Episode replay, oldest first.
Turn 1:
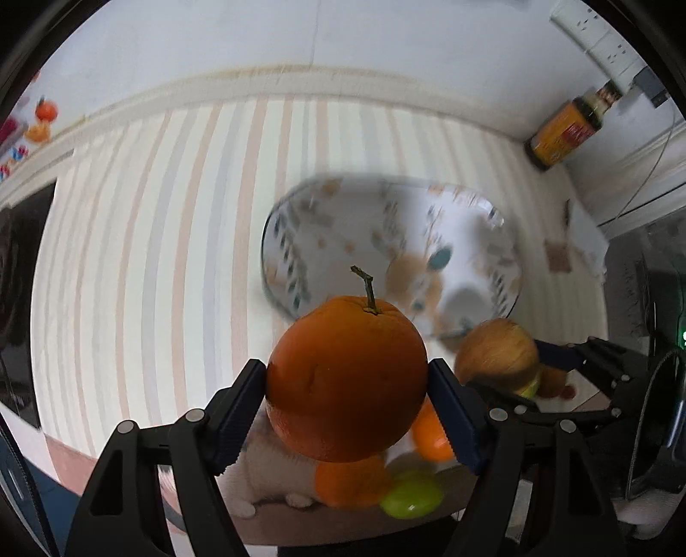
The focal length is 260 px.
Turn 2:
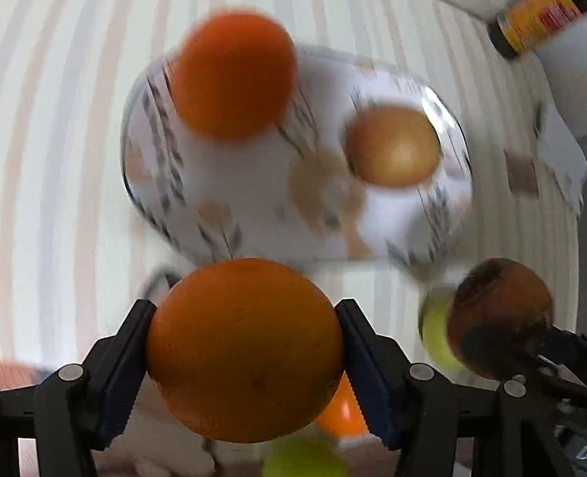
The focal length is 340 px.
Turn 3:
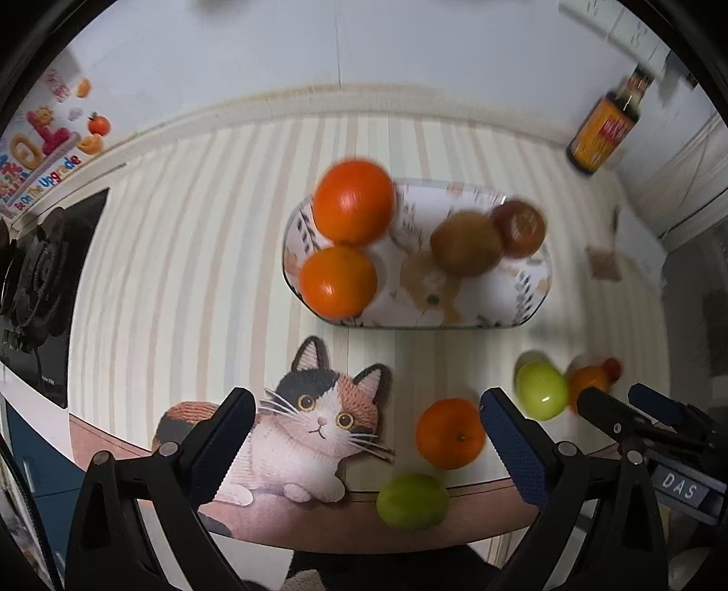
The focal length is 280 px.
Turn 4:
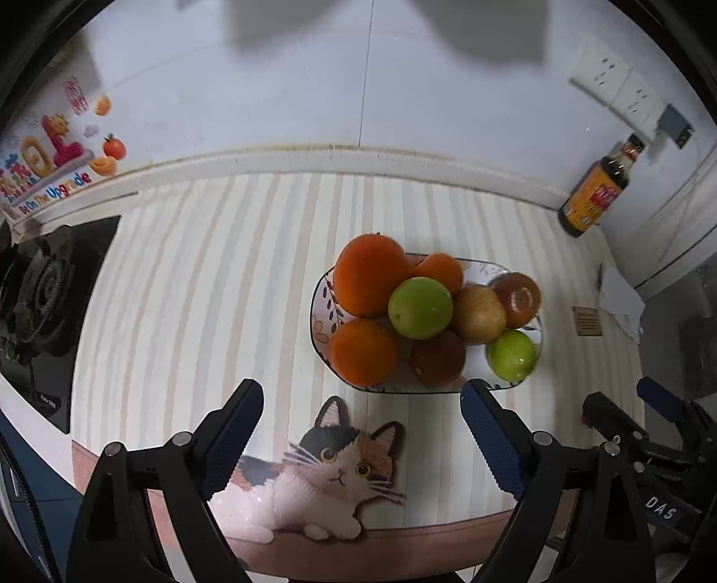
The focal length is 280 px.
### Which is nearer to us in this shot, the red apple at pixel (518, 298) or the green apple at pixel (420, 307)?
The green apple

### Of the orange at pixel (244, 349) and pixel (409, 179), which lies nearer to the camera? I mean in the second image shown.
The orange at pixel (244, 349)

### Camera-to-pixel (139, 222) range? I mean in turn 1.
~217 millimetres

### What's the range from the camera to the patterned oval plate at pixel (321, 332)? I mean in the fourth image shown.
~272 millimetres

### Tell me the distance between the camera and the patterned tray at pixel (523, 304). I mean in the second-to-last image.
~248 millimetres

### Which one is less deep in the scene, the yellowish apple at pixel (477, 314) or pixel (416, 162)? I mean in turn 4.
The yellowish apple at pixel (477, 314)

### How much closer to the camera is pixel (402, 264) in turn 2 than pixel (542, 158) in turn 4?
46 millimetres

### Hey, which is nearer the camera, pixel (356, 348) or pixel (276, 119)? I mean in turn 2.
Pixel (356, 348)

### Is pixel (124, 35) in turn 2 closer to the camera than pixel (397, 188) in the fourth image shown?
Yes

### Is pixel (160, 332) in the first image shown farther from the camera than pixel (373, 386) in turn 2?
Yes

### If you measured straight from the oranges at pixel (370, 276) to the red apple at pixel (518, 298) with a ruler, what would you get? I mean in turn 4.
~161 millimetres

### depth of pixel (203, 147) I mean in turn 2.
~226 millimetres

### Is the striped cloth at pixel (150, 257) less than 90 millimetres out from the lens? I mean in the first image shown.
No

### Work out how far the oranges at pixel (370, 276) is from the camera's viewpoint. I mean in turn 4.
~243 millimetres

